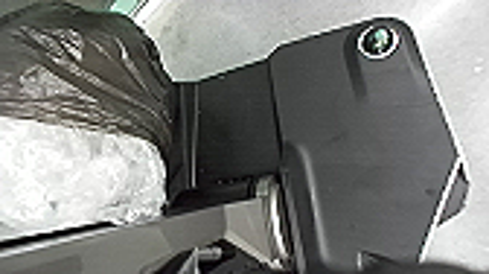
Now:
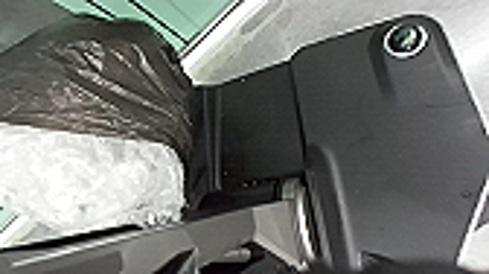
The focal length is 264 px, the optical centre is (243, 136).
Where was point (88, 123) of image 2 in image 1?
[64, 115]
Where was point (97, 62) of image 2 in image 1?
[76, 52]
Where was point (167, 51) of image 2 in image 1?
[147, 45]
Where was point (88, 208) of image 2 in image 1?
[60, 204]
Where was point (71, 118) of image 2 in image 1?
[45, 108]
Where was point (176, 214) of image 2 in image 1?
[156, 211]
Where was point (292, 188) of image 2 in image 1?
[266, 185]
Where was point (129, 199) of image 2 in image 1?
[106, 196]
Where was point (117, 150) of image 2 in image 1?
[95, 143]
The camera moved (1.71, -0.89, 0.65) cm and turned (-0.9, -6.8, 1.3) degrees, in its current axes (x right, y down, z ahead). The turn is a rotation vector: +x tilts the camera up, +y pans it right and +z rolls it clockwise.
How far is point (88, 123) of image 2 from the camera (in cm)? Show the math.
Match in image 1: (64, 115)
Lens distortion: small
Corrected for the turn = (64, 115) rotated by (0.9, 6.8, -1.3) degrees = (106, 116)
Shift in x = 106 - 88 = 18 px
Pixels from centre = 106 - 243 = -137 px
Depth = (focal length · move right - pixels from centre · move ahead) / shift = (264 · 1.71 - (-137) · 0.65) / 18 = (451.44 - (-89.05)) / 18 = 540.49 / 18 = 30.0 cm
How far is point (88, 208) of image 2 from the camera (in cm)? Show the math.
Match in image 1: (60, 204)
Lens distortion: small
Corrected for the turn = (60, 204) rotated by (0.9, 6.8, -1.3) degrees = (105, 199)
Shift in x = 105 - 88 = 17 px
Pixels from centre = 105 - 243 = -138 px
Depth = (focal length · move right - pixels from centre · move ahead) / shift = (264 · 1.71 - (-138) · 0.65) / 17 = (451.44 - (-89.7)) / 17 = 541.14 / 17 = 31.8 cm
